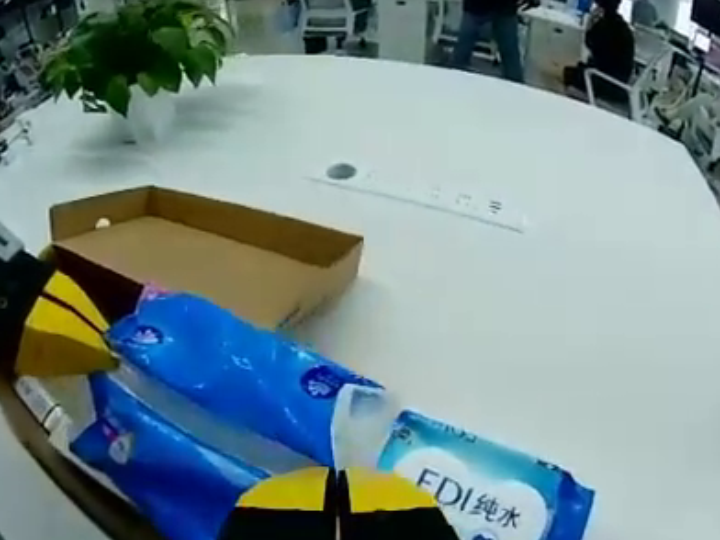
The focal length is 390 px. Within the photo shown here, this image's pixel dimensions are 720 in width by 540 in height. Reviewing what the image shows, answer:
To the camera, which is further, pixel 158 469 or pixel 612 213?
pixel 612 213

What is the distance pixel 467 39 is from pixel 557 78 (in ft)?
2.264

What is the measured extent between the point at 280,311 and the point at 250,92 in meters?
0.706

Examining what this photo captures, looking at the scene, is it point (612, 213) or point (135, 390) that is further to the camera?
point (612, 213)

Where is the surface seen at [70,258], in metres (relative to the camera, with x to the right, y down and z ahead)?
(-0.293, -0.018, 0.314)

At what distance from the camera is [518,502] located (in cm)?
20.0

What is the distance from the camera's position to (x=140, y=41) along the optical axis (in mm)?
506

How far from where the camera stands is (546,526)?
0.612ft

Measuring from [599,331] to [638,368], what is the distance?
5.8 cm

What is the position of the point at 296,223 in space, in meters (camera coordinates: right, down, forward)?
(-0.063, -0.047, 0.382)

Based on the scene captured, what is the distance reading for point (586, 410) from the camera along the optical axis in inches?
10.97

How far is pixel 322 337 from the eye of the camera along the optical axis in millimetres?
341

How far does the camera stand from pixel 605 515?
212mm

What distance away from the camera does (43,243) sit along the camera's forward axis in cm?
46.2

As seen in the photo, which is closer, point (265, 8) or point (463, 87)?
point (463, 87)

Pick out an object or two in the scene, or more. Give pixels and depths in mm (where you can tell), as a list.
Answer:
- potted plant (142,48): 516 mm
- blue soft tissue pack (234,370): 131 mm
- small cable port (340,173)
- round white table (573,287): 376 mm

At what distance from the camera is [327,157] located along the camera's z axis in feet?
1.848

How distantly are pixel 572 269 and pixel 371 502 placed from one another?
0.399m
